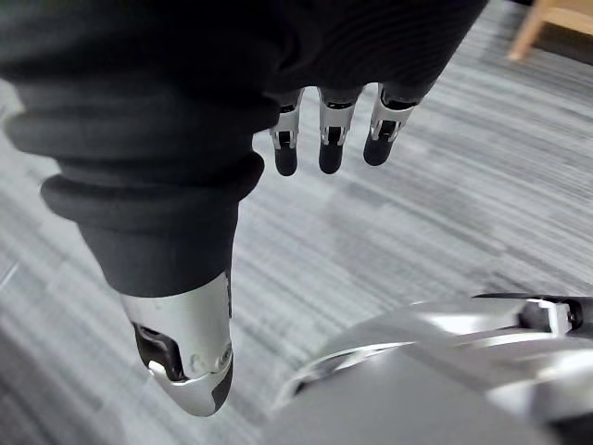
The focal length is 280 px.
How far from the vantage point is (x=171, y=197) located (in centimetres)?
5.6

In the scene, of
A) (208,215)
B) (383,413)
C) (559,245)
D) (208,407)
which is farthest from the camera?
(559,245)

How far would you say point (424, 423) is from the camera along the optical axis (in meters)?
0.151

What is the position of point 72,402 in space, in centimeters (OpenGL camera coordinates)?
(-43.7, -34.4, -56.1)

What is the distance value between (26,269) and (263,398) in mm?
639

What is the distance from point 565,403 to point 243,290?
488 mm

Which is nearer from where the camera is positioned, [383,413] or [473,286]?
[383,413]

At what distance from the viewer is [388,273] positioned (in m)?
0.528

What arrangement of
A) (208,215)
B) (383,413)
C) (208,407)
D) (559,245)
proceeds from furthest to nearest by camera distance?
1. (559,245)
2. (383,413)
3. (208,407)
4. (208,215)

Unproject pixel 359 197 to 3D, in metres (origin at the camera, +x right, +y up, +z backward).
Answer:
(0.146, 0.074, -0.574)

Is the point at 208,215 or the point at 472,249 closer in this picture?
the point at 208,215

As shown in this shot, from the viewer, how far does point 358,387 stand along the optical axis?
0.209 m

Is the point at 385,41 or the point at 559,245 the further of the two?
the point at 559,245

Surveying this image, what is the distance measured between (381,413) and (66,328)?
701 millimetres

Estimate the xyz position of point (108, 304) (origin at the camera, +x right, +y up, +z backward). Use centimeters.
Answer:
(-39.0, -15.5, -60.8)

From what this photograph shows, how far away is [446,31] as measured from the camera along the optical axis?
0.074 metres

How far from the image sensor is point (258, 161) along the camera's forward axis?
0.073m

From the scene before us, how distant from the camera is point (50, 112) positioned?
48 mm

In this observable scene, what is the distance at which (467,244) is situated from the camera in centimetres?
51.8

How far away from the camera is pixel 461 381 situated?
16.6 cm

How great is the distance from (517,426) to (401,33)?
0.587 feet

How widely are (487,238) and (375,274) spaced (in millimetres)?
213

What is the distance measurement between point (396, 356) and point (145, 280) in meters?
0.201
